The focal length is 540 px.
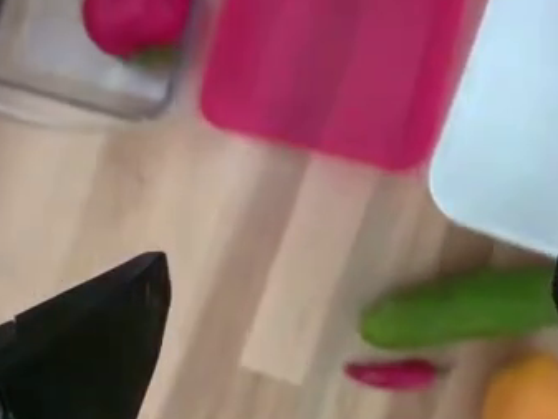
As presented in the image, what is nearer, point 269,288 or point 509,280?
point 509,280

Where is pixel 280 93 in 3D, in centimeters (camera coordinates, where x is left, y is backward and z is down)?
(-0.2, -34.4, -7.5)

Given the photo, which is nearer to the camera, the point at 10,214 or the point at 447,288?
the point at 447,288

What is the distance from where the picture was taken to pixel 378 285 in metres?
0.344

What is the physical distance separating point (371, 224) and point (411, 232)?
0.085ft

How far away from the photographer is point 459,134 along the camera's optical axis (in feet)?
1.090

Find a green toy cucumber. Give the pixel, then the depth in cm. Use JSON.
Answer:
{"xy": [461, 307], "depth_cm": 30.3}

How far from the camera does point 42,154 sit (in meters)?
0.359

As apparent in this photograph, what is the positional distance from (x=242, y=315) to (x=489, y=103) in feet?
0.683

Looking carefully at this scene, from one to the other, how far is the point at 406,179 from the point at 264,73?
0.375 feet

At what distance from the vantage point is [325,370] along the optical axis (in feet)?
1.145

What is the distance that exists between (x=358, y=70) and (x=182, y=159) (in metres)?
0.127

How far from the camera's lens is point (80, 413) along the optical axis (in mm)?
78

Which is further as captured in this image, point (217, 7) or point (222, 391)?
point (222, 391)

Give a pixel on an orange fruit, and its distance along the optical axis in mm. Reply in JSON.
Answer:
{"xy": [538, 416], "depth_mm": 294}

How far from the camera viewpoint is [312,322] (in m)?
0.348

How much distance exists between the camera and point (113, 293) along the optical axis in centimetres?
8.8

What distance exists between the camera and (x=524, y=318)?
11.81 inches

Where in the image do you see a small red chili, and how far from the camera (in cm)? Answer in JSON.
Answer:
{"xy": [391, 373], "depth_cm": 33.6}

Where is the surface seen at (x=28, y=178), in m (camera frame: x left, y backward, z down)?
(0.163, -0.360, -0.021)
